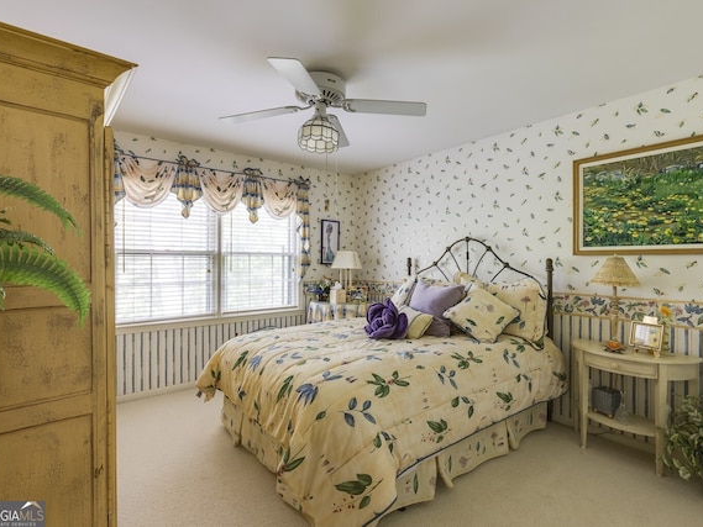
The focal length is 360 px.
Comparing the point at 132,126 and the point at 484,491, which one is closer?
the point at 484,491

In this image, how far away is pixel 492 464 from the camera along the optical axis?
2380 mm

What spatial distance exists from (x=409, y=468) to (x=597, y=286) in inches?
84.2

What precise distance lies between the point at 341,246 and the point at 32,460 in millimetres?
4206

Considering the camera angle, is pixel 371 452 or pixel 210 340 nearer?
pixel 371 452

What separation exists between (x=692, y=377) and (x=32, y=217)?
3422 mm

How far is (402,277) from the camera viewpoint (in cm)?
453

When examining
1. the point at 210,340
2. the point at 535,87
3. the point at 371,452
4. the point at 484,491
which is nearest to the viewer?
the point at 371,452

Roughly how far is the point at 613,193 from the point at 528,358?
145cm

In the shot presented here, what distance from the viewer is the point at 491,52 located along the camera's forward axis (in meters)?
2.08

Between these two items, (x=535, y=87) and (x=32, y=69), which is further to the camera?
(x=535, y=87)

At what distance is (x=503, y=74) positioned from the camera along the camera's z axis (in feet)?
7.65

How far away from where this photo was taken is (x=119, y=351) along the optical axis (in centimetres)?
348

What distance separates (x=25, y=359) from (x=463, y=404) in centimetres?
201

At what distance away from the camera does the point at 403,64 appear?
2.23 meters

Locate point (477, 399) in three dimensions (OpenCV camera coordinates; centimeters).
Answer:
(78, 84, 219)

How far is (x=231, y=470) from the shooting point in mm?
2345

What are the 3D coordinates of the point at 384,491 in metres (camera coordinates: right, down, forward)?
(0.15, 1.01, 1.57)

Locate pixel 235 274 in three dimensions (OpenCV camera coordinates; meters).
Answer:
(-1.36, 0.13, 4.24)

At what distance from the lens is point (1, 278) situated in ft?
2.77

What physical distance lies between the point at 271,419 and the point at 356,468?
24.2 inches

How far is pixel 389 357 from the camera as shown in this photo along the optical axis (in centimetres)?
220

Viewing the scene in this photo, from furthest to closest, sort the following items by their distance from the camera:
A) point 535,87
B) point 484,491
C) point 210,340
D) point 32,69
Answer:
point 210,340
point 535,87
point 484,491
point 32,69
